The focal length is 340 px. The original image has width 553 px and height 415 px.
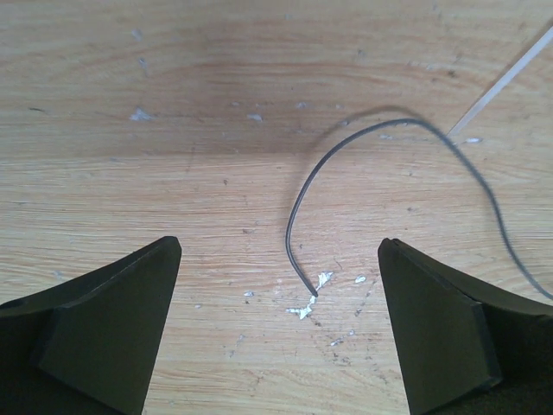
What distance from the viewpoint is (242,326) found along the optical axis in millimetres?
235

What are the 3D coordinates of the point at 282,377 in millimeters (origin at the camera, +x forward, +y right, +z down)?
(247, 5, 124)

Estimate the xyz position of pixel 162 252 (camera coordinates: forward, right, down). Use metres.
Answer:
(0.129, -0.043, 0.017)

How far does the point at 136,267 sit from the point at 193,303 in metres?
0.131

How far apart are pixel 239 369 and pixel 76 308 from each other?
0.639 feet

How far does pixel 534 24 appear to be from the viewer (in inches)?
7.26

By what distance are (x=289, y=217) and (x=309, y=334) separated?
8.7cm

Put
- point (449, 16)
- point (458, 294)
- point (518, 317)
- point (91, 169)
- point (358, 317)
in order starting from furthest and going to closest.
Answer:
point (358, 317) → point (91, 169) → point (449, 16) → point (458, 294) → point (518, 317)

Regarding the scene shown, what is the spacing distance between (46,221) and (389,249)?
0.679 feet

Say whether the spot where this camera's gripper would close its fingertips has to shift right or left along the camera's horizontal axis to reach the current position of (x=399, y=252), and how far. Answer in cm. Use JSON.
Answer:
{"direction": "right", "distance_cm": 5.2}

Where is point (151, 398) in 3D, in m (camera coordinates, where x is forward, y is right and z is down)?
(0.251, -0.092, 0.142)

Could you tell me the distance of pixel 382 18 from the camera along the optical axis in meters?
0.184

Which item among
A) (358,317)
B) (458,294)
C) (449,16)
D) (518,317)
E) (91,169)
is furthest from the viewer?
(358,317)

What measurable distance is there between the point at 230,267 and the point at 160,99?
0.366 ft

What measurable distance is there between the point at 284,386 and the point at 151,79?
22.6 cm

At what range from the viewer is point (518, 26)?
185 mm

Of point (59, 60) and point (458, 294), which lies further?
point (59, 60)

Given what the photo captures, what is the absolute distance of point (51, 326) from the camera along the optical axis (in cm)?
6.7

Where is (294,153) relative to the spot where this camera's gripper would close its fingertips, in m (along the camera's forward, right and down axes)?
(0.053, 0.018, -0.051)

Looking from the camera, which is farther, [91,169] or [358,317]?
[358,317]

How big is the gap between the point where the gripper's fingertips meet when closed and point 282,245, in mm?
71

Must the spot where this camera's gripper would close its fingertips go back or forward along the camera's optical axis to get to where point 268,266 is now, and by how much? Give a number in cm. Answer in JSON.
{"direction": "forward", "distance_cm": 7.3}

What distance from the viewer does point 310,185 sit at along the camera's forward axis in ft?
0.684

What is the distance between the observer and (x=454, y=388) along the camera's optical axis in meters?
0.084

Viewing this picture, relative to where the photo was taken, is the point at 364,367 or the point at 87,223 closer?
the point at 87,223

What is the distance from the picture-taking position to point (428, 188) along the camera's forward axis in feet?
0.686

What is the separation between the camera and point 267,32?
0.608 ft
